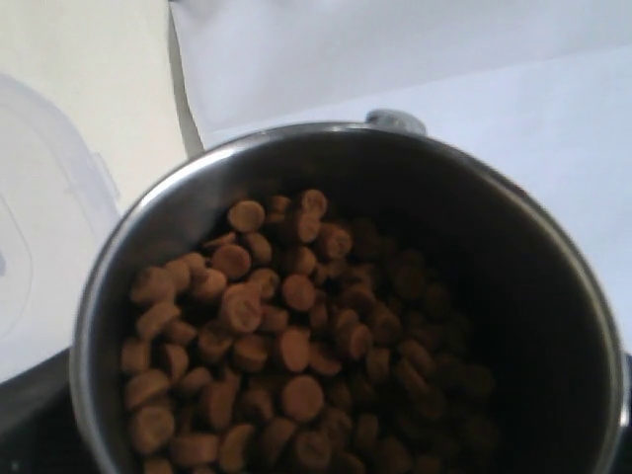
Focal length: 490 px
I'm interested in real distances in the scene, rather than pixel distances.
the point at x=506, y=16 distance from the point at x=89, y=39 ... 30.2 centimeters
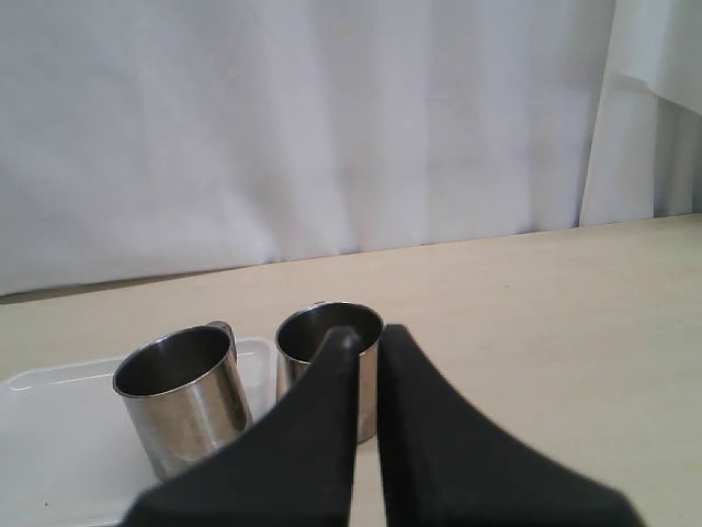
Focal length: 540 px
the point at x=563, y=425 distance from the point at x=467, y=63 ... 40.7 centimeters
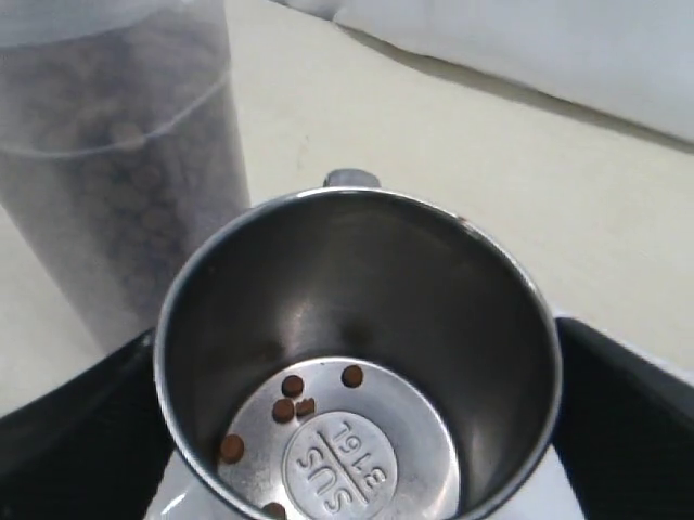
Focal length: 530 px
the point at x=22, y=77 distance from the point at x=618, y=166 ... 34.2 centimeters
